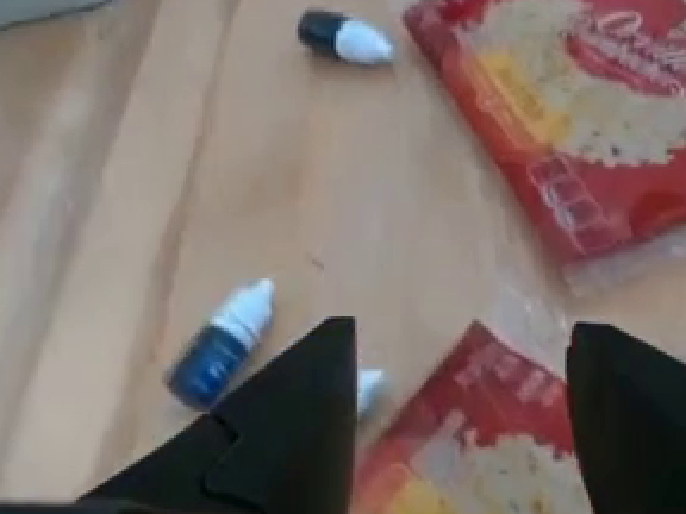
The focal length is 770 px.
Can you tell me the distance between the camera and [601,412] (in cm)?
9.1

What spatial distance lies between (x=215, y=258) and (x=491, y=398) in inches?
5.03

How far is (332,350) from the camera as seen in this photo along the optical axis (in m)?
0.094

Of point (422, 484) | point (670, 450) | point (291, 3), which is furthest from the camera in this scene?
point (291, 3)

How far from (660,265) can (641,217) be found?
0.67 inches

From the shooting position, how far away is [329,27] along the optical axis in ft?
1.128

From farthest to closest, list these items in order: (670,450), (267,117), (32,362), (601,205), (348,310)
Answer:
(267,117)
(32,362)
(348,310)
(601,205)
(670,450)

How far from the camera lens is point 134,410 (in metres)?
0.271

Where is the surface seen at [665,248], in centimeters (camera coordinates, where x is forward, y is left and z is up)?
(24.6, -10.6, 0.3)

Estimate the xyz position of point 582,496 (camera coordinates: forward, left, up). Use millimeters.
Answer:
(203, -63, -63)

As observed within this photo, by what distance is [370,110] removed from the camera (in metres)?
0.327

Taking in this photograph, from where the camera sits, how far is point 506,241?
0.269m

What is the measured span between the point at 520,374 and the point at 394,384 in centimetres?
4.2

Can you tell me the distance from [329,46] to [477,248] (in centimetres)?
13.0

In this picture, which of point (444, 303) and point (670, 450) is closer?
point (670, 450)

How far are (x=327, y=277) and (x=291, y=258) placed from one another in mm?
18

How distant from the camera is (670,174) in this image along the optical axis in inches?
9.82

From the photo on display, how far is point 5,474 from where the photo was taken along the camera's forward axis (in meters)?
0.270

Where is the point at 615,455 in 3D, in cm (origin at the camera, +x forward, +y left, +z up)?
(8.8, -3.1, -2.3)

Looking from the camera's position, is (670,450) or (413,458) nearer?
(670,450)

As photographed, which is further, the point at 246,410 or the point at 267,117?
the point at 267,117

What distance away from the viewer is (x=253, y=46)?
37.8cm
